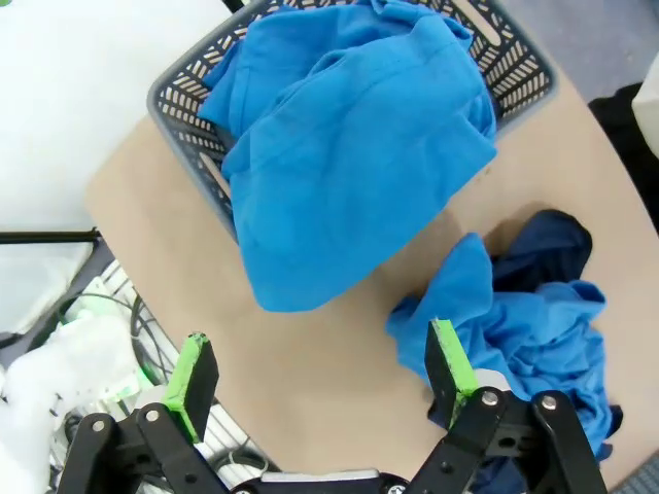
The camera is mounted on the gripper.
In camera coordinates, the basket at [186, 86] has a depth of 31.6 cm.
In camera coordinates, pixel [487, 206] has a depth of 38.6 cm.
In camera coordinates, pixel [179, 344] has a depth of 44.8 cm.
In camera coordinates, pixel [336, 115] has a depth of 19.8 cm.
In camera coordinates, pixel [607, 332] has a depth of 37.9 cm.
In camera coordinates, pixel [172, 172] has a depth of 42.8 cm.
